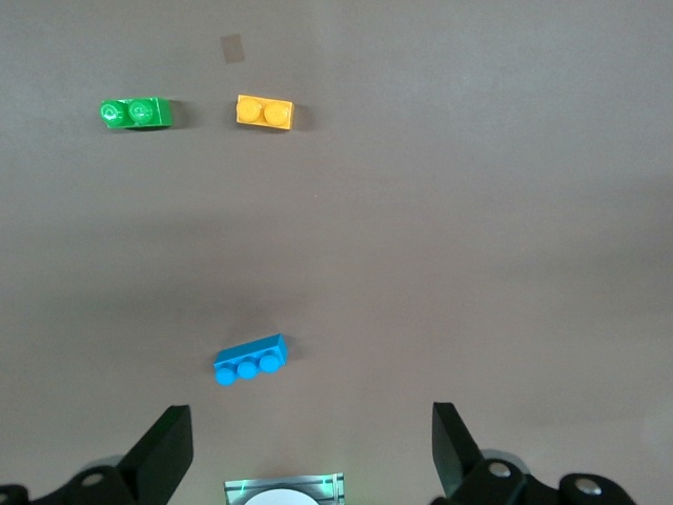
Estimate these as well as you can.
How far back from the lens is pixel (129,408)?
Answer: 61.8 centimeters
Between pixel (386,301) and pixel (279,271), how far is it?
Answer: 15.9 centimeters
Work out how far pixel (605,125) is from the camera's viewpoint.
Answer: 53.2 centimeters
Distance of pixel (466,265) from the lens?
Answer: 57.8 centimeters
